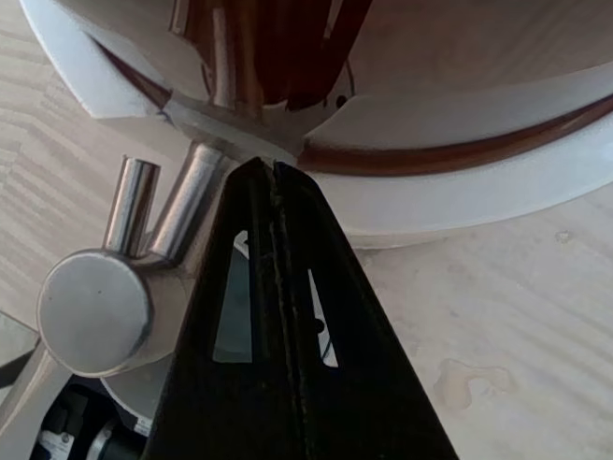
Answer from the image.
Prompt: Any idea how far the small puddle at (466, 380) is from the tap at (97, 310)?
Response: They're about 11.5in apart.

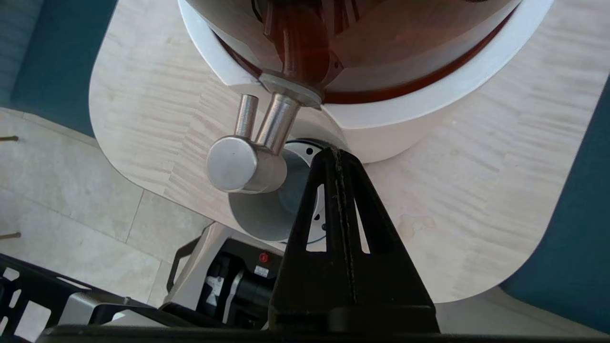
Prompt: Any idea how far pixel (135, 278) is from the tap at (245, 160)?
Response: They're about 57.2in apart.

